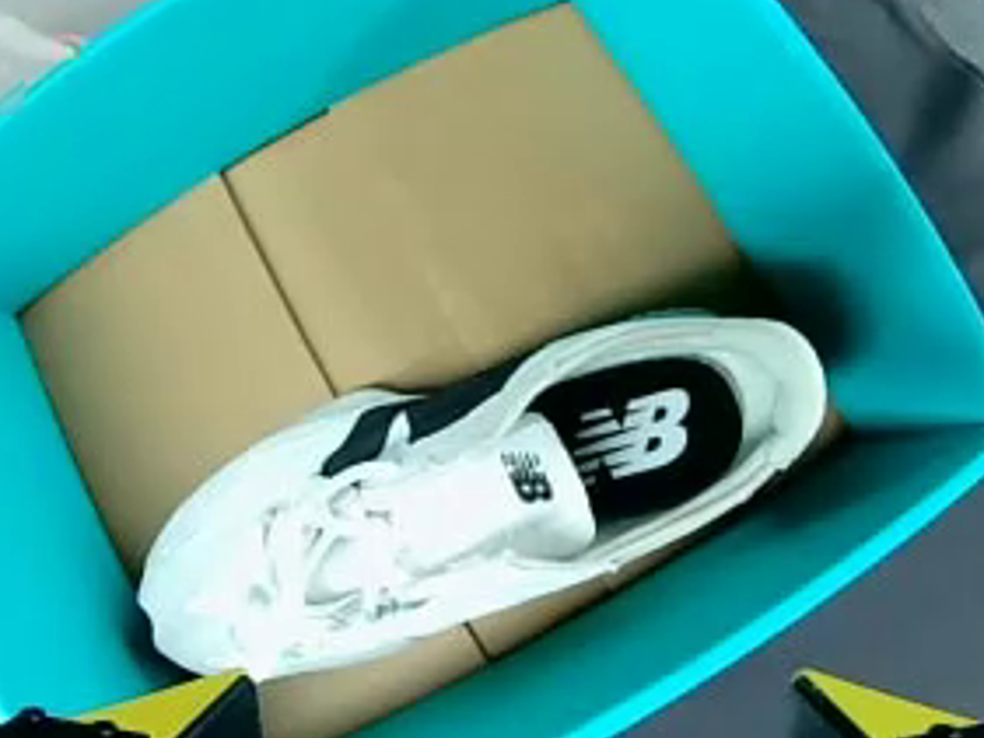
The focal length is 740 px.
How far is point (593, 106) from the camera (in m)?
0.355
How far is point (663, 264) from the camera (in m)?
0.352
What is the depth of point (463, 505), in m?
0.254
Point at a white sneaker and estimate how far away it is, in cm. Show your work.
Pixel: (390, 519)
Edges: (446, 389), (523, 599)
Size in pixels = √((523 - 446)² + (599 - 389)²) = 224 px
Actual size ≈ 8.3 cm
Depth = focal length × actual size / size in pixels = 740 × 8.3 / 224 = 27.4 cm
